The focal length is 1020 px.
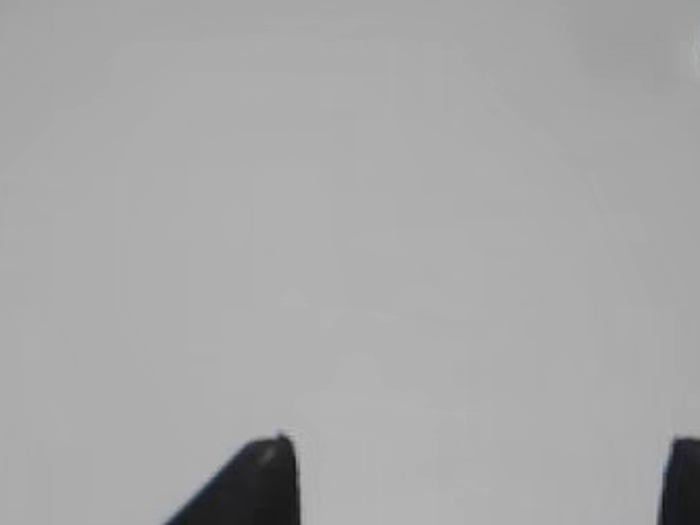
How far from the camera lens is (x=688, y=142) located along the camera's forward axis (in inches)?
19.96

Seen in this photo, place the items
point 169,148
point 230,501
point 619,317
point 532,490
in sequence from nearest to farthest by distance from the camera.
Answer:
point 230,501 < point 532,490 < point 619,317 < point 169,148

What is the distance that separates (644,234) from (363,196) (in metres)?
0.135

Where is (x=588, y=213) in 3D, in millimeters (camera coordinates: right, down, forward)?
(114, -23, 479)

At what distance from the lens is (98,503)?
38.9 cm

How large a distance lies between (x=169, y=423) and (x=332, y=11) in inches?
11.12

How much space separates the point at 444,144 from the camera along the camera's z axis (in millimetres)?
515

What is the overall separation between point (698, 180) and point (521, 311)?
12.4 cm

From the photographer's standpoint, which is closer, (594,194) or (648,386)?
(648,386)

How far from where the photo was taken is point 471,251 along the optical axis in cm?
46.8

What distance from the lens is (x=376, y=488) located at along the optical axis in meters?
0.387

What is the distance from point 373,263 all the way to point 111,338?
116mm

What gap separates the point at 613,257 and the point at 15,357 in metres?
0.260

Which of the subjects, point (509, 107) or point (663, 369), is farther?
point (509, 107)

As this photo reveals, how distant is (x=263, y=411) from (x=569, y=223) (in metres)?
0.170

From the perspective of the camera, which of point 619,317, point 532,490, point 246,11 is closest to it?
point 532,490

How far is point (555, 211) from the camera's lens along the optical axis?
48.1cm

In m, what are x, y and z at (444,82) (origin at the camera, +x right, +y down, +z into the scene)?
(0.051, -0.097, 0.548)

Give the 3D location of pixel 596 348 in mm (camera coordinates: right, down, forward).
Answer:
(105, 37, 427)

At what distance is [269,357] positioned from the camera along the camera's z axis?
1.415 feet

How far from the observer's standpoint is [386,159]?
0.510 meters

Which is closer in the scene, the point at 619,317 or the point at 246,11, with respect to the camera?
the point at 619,317

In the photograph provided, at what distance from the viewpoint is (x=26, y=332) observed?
1.463ft
